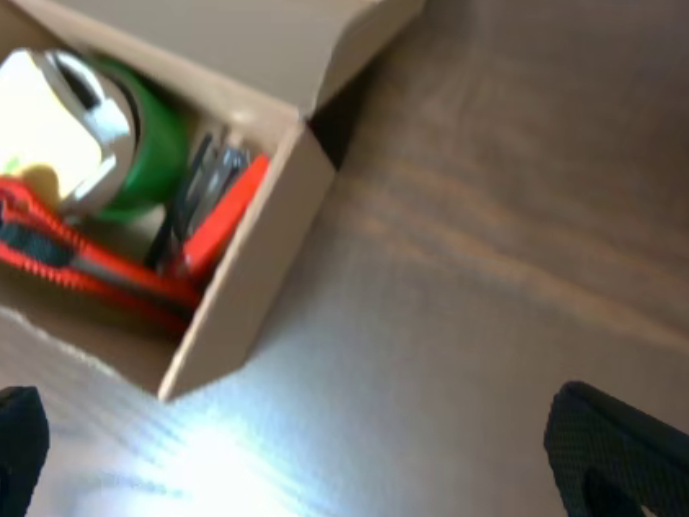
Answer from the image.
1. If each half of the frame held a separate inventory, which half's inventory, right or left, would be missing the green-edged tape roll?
Right
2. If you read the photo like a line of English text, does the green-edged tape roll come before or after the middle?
Before
